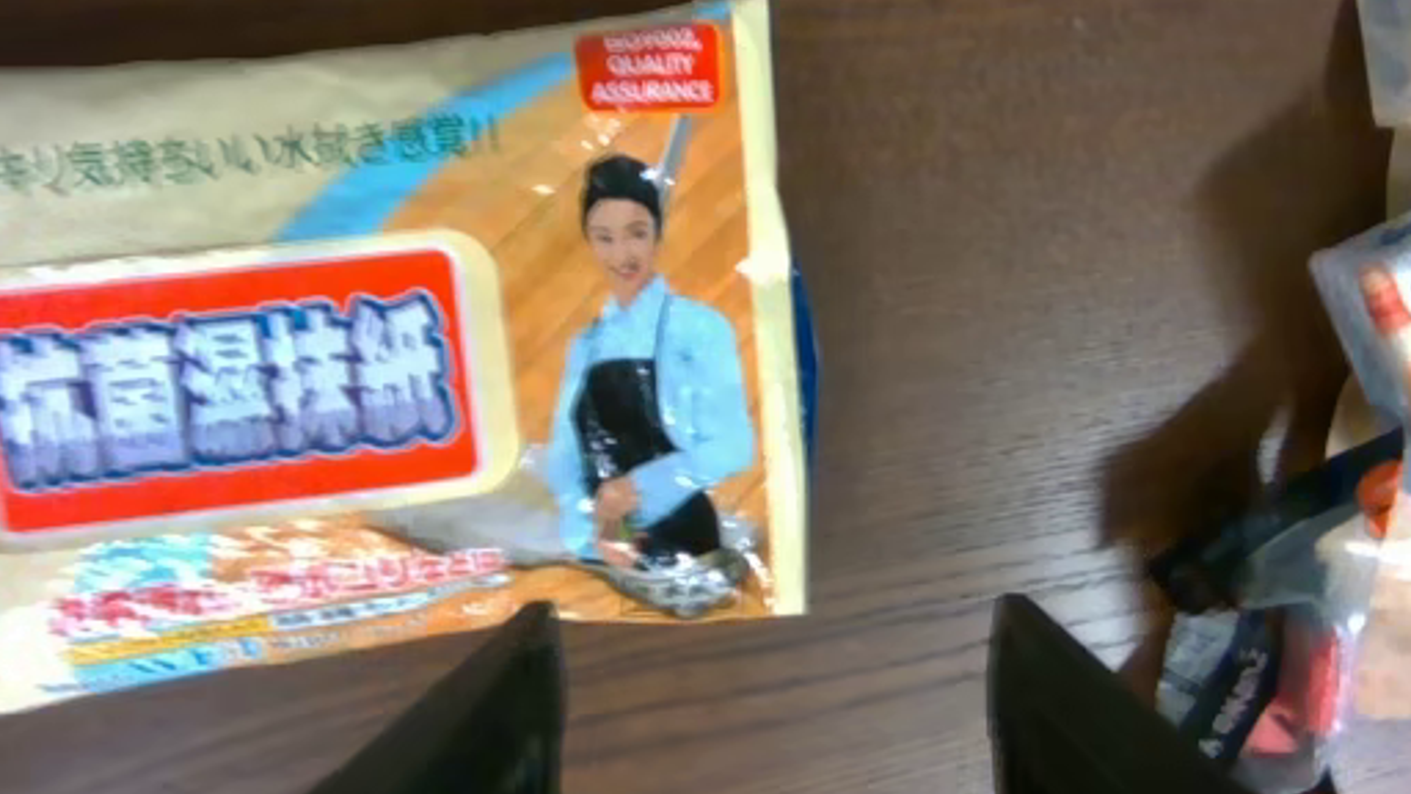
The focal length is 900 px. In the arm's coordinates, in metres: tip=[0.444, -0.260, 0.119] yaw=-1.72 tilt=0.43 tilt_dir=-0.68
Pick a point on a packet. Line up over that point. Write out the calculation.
Packet: pixel (348, 354)
Going straight down, the gripper lands at: (680, 458)
Gap right in the picture ≈ -0.060 m
Gap up in the picture ≈ 0.022 m
Picture right, in the arm's axes = (cos(yaw), sin(yaw)) = (cos(-1.72), sin(-1.72)) = (-0.149, -0.989)
Picture up, in the arm's axes = (-sin(yaw), cos(yaw)) = (0.989, -0.149)
Move = gap right × picture right + gap up × picture up = -0.060 × (-0.149, -0.989) + 0.022 × (0.989, -0.149) = (0.031, 0.056) m
New position = tip + move = (0.444, -0.260) + (0.031, 0.056) = (0.475, -0.204) m
Distance to move = √(0.031² + 0.056²) = 0.064 m
Lined up to begin with (within 0.02 m)? 0.064 ≥ 0.02, so no
